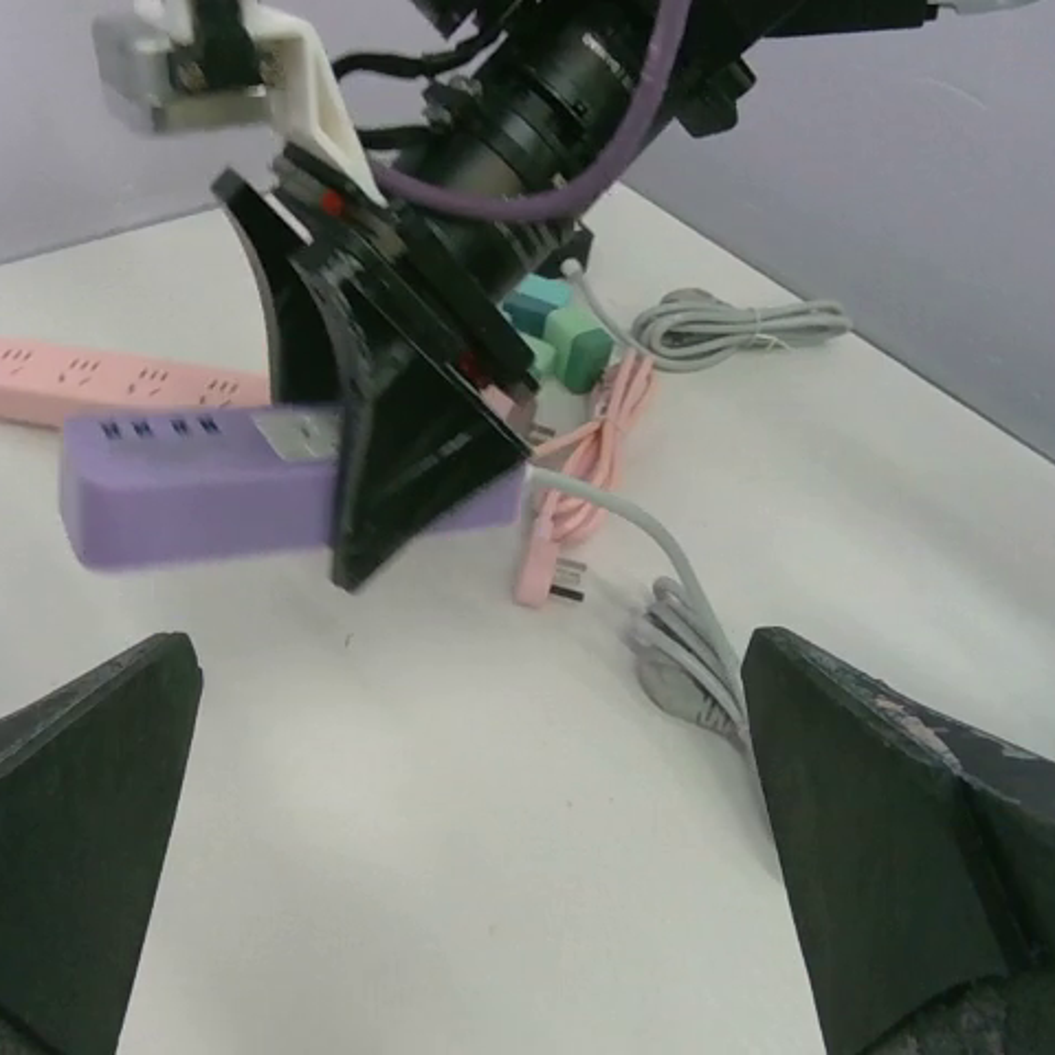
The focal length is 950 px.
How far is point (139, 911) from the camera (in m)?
0.12
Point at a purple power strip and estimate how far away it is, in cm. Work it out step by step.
Position in the image: (185, 484)
Edge pixels: (61, 494), (336, 482)
Size in pixels = √((336 − 61)² + (494 − 482)²) = 275 px
Actual size ≈ 8.1 cm
Distance from the camera = focal length × actual size ÷ size in pixels = 950 × 8.1 ÷ 275 = 28.0 cm
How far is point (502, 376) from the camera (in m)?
0.30
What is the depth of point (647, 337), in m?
0.67
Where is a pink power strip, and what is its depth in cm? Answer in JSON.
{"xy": [31, 383], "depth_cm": 52.9}
